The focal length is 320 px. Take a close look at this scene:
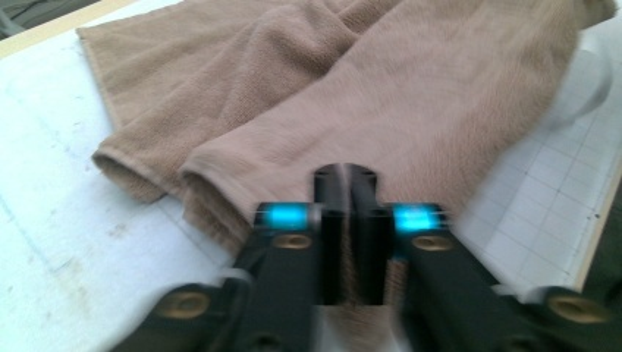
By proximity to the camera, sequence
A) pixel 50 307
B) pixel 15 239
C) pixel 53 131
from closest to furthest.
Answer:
pixel 50 307, pixel 15 239, pixel 53 131

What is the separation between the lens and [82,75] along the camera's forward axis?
0.302 m

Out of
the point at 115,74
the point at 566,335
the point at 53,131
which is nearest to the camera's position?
the point at 566,335

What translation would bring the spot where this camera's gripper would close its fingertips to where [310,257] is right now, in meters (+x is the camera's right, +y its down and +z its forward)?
(-0.010, 0.010, -0.047)

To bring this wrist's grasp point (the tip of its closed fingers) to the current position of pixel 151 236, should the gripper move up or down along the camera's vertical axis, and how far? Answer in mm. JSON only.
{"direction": "down", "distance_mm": 32}

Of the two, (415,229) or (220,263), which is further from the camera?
(220,263)

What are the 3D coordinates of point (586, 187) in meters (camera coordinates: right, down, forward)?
(0.202, 0.008, 0.232)

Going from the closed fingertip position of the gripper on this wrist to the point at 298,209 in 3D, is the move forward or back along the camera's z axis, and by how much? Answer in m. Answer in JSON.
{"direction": "back", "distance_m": 0.030}

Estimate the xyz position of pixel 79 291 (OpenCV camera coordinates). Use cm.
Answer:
(-13.7, 6.8, 18.7)

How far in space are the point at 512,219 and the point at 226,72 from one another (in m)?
0.248

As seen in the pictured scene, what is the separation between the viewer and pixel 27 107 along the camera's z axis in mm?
276

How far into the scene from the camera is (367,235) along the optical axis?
0.265 ft

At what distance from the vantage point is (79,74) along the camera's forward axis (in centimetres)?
30.3

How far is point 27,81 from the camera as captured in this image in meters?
0.296

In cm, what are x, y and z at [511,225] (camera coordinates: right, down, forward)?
(13.5, 3.3, 21.4)

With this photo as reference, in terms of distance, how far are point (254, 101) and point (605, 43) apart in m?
0.373

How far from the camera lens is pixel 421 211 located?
8.2 cm

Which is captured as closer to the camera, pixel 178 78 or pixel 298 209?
pixel 298 209

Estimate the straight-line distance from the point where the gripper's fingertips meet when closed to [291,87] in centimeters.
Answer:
16.3

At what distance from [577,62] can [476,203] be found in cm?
22.1

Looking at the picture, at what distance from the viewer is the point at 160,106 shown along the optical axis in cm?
24.1

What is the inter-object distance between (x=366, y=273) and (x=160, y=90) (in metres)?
0.274

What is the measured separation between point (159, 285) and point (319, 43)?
8.38 inches

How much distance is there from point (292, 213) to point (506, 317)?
5.0cm

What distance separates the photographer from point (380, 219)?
0.080m

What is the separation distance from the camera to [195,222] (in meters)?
0.197
